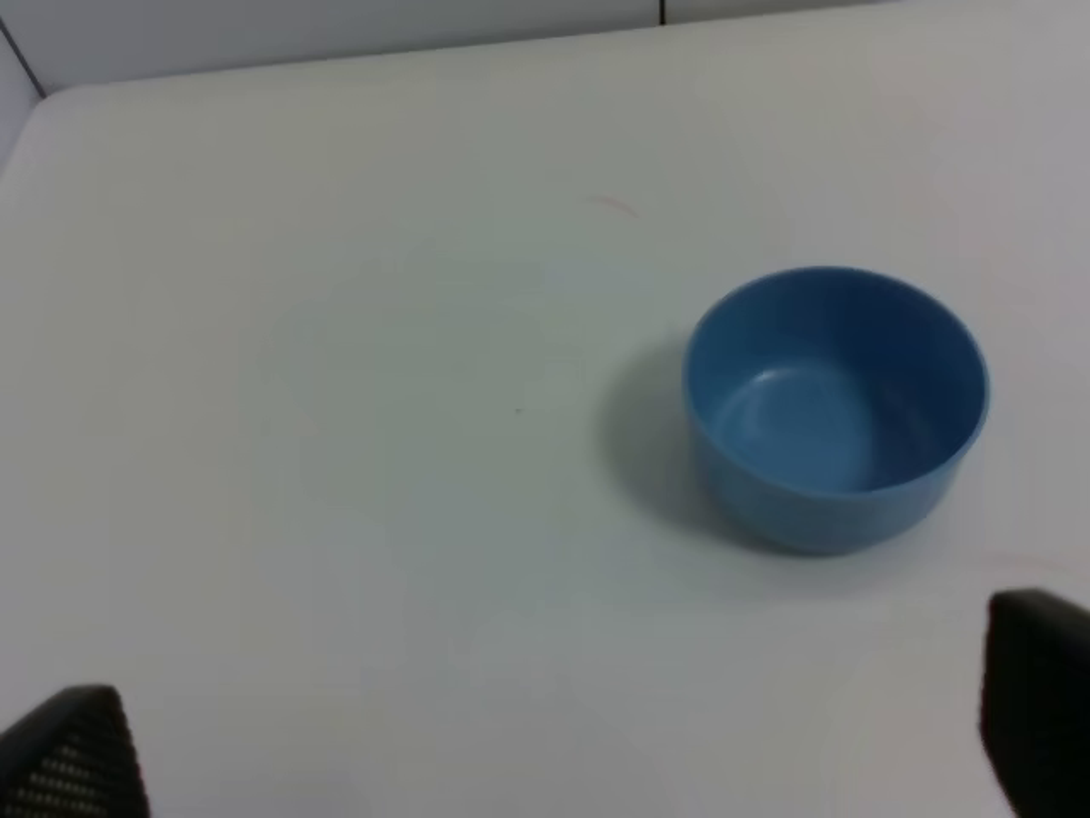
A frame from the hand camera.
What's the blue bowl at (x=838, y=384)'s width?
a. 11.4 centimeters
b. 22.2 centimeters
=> a
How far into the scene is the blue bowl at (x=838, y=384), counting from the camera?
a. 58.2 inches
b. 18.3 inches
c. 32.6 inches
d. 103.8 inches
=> b
